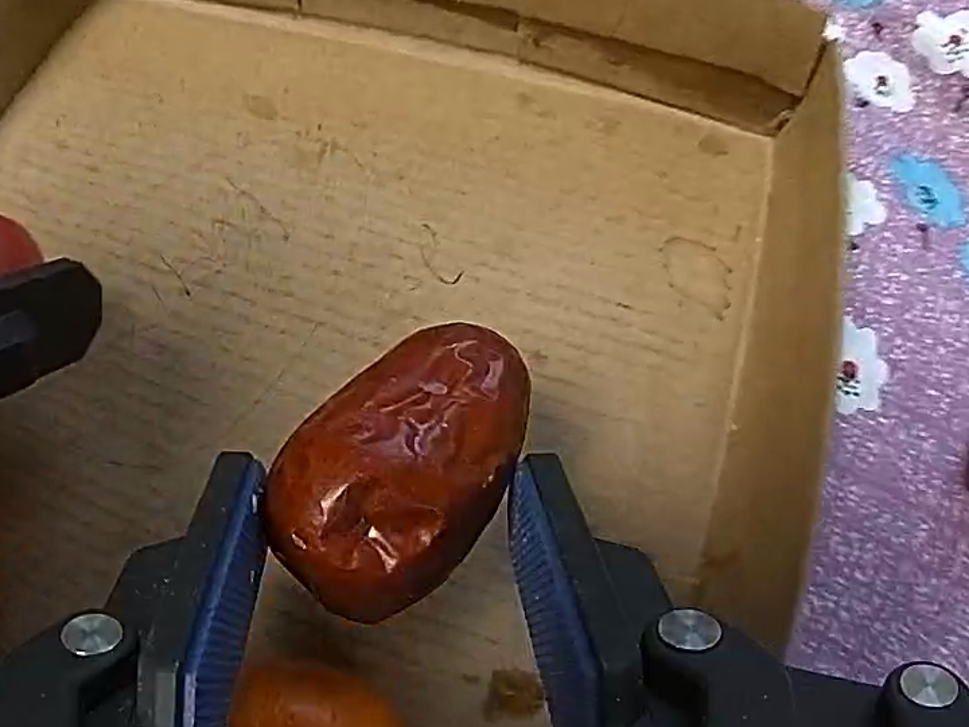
The range from the camera to the large wrinkled red date at (395,474) is 0.11 metres.
The large wrinkled red date at (395,474) has a width of 0.03 metres.
